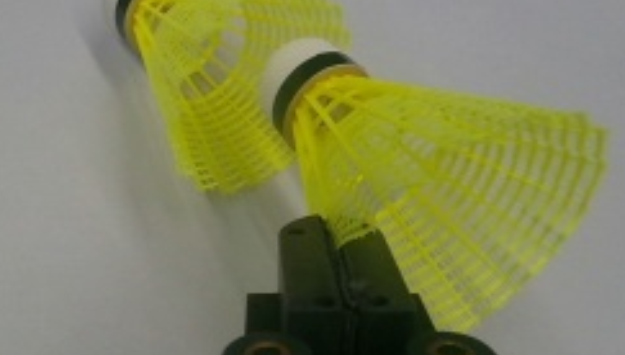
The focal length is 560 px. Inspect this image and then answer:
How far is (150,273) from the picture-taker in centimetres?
15.7

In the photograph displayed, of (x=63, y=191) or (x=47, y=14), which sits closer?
(x=63, y=191)

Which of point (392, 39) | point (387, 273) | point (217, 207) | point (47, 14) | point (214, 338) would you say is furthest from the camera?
point (392, 39)

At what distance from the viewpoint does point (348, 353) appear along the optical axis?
0.080 meters

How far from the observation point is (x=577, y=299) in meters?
0.184

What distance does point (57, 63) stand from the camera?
7.40 inches

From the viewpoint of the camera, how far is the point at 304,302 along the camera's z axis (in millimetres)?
81

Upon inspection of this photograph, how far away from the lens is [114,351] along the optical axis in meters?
0.144

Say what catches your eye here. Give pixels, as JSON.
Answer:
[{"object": "held shuttlecock", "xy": [430, 194]}]

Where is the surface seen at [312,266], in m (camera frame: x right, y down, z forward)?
(0.000, 0.015, 0.092)

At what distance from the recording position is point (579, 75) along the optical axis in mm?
239

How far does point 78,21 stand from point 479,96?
0.494 ft

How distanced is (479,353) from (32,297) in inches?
4.86

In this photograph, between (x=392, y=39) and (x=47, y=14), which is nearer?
(x=47, y=14)

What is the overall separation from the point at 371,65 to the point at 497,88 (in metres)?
0.051

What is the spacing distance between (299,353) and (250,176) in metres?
0.112

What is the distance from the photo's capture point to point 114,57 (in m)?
0.194

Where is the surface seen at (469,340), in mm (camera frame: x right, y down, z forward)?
(22, 23, 77)
